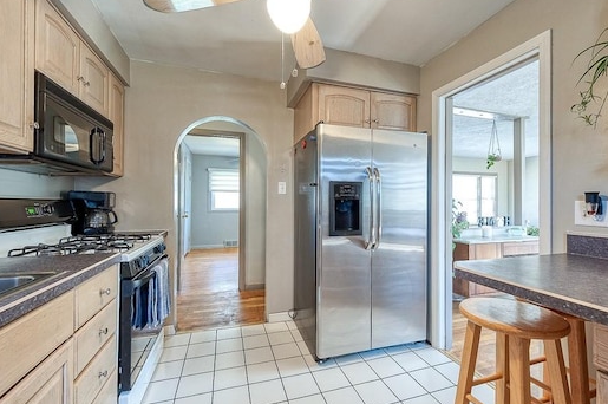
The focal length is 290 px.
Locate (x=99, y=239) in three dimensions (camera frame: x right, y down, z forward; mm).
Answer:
(-1375, 249, 2054)

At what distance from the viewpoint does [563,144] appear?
1392mm

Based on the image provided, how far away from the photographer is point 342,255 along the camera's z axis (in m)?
2.17

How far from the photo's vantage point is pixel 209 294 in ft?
12.4

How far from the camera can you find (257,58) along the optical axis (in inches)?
97.1

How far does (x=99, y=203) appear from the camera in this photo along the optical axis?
2.34m

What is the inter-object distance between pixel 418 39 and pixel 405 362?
7.86 ft

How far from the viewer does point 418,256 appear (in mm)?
2343

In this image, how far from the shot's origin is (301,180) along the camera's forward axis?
103 inches

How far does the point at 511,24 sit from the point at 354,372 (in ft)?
8.04

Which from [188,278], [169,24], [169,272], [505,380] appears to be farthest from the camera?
[188,278]

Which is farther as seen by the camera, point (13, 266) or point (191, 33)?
point (191, 33)

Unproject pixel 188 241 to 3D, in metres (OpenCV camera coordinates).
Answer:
(-2.58, 0.88, 6.72)

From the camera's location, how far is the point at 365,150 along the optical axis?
2195mm

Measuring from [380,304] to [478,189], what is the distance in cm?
565

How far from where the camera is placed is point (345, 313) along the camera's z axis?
2.19 metres

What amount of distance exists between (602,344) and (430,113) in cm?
203

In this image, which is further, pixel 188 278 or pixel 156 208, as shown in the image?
pixel 188 278

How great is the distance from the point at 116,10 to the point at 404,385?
3055 millimetres

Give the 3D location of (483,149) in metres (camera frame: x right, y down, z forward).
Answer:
(3.67, -1.08, 5.75)

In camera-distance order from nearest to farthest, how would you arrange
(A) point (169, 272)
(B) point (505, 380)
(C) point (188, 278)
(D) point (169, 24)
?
(B) point (505, 380) < (D) point (169, 24) < (A) point (169, 272) < (C) point (188, 278)

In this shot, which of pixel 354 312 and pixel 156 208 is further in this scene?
pixel 156 208

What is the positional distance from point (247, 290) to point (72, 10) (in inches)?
124
